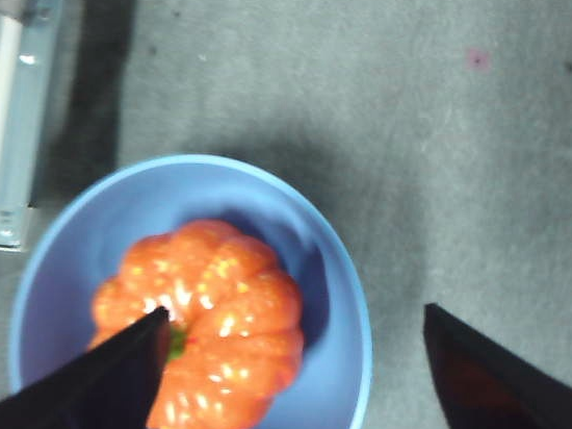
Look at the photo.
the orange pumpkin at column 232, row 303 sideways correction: left: 1 inch
